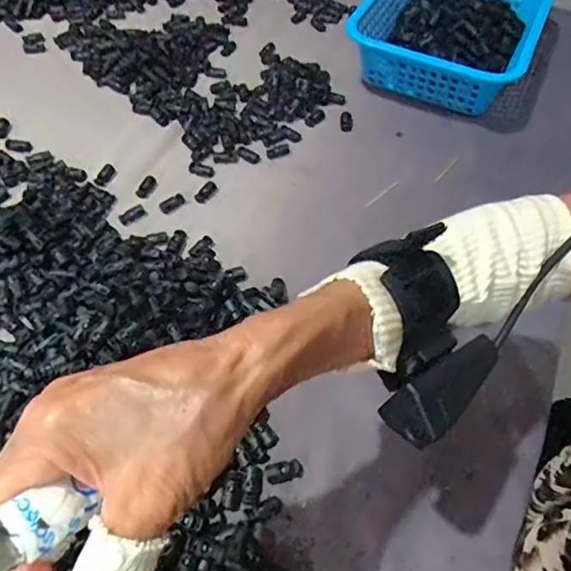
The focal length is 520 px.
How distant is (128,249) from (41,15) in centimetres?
49.2

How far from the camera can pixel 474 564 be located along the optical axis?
379mm

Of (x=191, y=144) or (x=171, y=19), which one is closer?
(x=191, y=144)

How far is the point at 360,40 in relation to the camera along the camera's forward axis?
0.629m

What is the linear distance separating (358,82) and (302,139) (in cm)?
13.0

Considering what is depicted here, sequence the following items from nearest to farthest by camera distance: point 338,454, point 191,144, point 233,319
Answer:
point 338,454, point 233,319, point 191,144

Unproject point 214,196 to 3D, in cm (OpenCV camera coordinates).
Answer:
(-7.8, -9.7, 57.7)

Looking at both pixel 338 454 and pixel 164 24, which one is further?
pixel 164 24

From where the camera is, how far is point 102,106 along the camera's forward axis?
670 millimetres

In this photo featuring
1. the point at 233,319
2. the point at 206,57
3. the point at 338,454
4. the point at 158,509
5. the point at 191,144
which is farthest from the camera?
the point at 206,57

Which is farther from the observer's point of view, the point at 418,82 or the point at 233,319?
the point at 418,82

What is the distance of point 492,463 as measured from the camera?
42.0 cm

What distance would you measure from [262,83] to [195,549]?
1.798ft

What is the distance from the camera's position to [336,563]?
1.237ft

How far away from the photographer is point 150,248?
0.528 meters

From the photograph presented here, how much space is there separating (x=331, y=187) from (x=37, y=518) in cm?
47.6

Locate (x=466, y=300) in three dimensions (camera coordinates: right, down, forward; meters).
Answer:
(0.093, 0.007, 0.262)

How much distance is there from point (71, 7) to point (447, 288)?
0.781 m

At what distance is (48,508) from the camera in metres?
0.179

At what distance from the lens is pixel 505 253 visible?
0.902 ft

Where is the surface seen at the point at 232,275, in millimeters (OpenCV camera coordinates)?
(-51, -10, 517)

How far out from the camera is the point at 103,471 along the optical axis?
183mm

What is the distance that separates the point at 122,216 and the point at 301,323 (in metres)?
0.401
